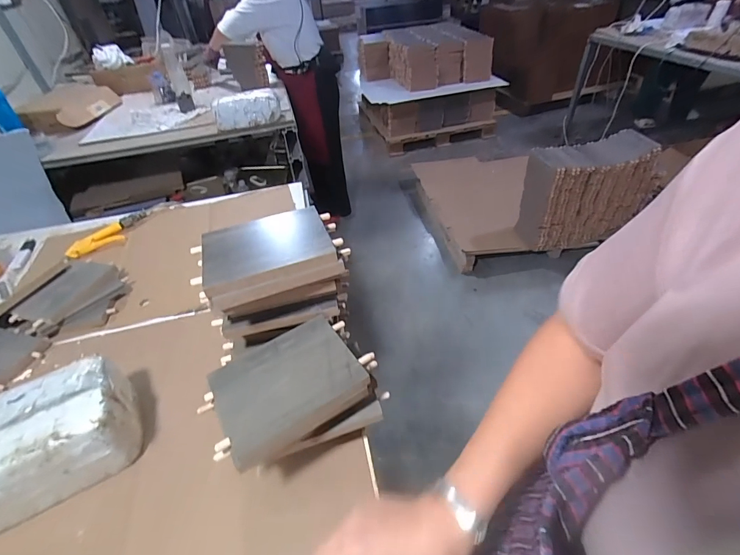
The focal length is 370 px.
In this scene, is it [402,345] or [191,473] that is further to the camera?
[402,345]

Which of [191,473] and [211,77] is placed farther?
[211,77]

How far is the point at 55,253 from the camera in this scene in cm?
95.5

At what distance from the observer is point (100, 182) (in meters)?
1.766

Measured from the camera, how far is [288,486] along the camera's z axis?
0.451 metres

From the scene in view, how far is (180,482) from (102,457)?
0.311 ft

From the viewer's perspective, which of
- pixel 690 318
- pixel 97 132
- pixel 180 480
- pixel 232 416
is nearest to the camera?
pixel 690 318

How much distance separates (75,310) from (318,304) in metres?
0.541

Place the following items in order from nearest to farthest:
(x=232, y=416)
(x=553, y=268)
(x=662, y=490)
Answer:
(x=662, y=490) → (x=232, y=416) → (x=553, y=268)

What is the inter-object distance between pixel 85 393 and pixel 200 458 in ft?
0.529

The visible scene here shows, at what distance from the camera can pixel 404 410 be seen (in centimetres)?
134.3

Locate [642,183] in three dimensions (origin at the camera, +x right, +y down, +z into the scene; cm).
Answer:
(136.2, -46.8, 183.3)

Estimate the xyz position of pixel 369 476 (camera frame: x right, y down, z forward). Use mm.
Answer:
(-1, 242, 446)

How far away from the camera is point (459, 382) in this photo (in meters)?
1.504

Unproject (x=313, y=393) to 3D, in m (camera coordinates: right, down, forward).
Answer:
(-0.062, 0.128, 0.402)

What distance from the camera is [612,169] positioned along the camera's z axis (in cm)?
172.1

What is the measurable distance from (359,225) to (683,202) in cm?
216.3

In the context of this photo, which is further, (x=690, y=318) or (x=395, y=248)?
(x=395, y=248)

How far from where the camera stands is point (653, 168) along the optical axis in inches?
71.02

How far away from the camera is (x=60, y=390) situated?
1.499 ft

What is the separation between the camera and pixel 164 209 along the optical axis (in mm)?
1060

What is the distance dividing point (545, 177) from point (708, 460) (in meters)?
2.040

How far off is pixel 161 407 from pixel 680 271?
771 millimetres
